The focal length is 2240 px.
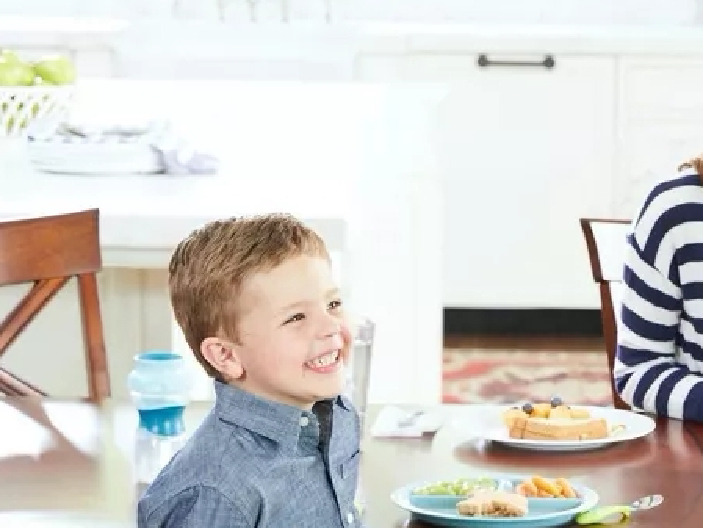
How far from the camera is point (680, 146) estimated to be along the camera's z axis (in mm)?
6418

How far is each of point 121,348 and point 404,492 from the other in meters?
1.30

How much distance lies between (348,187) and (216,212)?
0.31m

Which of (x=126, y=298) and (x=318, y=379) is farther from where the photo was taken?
(x=126, y=298)

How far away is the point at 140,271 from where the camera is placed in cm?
336

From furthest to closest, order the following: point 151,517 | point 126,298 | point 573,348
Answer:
point 573,348 → point 126,298 → point 151,517

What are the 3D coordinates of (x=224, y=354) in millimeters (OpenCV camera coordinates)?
(-115, 83, 2047)

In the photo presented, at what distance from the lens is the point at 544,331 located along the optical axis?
6.67 m

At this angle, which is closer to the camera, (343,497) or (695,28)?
(343,497)

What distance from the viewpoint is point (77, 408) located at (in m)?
2.59

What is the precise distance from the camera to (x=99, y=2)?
277 inches

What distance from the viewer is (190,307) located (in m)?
2.06

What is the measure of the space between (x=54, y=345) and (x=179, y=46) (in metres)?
3.16

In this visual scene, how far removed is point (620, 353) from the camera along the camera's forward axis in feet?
8.73

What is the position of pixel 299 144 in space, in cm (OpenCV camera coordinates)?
(-9, -21, 401)

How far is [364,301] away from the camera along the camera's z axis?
11.8 feet

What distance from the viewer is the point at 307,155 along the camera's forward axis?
3.85m

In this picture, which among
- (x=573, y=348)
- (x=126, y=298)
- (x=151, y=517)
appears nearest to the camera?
(x=151, y=517)

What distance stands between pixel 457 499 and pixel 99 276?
4.35 ft

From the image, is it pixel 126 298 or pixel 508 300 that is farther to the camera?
pixel 508 300

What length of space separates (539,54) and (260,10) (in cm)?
99

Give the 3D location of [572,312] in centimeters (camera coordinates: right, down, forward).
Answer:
(65, 14, 664)

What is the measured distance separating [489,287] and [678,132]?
710 millimetres
